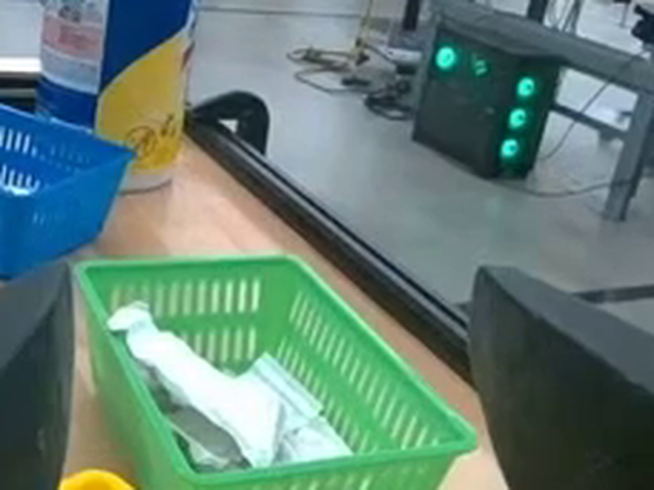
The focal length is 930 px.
Operator: From where this photo was taken, how far away is point (73,30)?
Robot: about 60.8 cm
Operator: the depth at point (632,133)?
Robot: about 304.9 cm
Operator: What's the distance to point (316,153) from the camera position?
Robot: about 305.1 cm
Operator: Can you estimate how far point (316,153) is from point (632,133)?
Robot: about 97.1 cm
Operator: Give the depth of point (84,24) relative to the camera.
Robot: about 60.5 cm
Operator: In this picture, how far from the camera is point (139,116)?
Robot: about 64.1 cm
